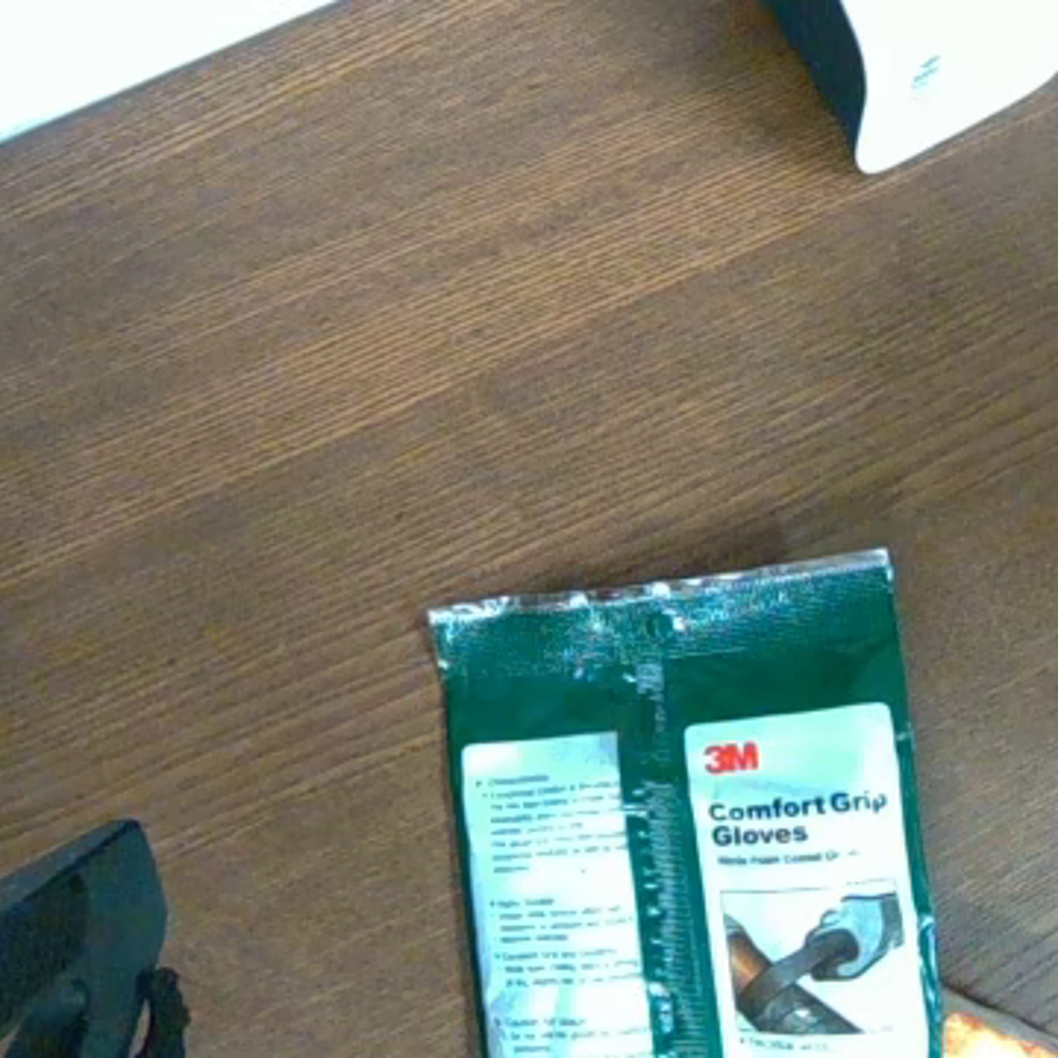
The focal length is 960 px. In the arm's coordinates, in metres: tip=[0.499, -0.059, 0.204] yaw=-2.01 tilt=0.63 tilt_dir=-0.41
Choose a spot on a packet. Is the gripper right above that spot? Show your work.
Packet: at (677, 715)
Spot straight below the gripper: (645, 755)
Error right in the picture ≈ 0.009 m
Error up in the picture ≈ 0.011 m
Picture right, in the arm's axes = (cos(yaw), sin(yaw)) = (cos(-2.01), sin(-2.01)) = (-0.425, -0.905)
Picture up, in the arm's axes = (-sin(yaw), cos(yaw)) = (0.905, -0.425)
Move = error right × picture right + error up × picture up = 0.009 × (-0.425, -0.905) + 0.011 × (0.905, -0.425) = (0.006, -0.013) m
New position = tip + move = (0.499, -0.059) + (0.006, -0.013) = (0.505, -0.072) m
Length of the move = √(0.006² + (-0.013)²) = 0.014 m
Lined up (within 0.02 m)? 0.014 < 0.02, so yes
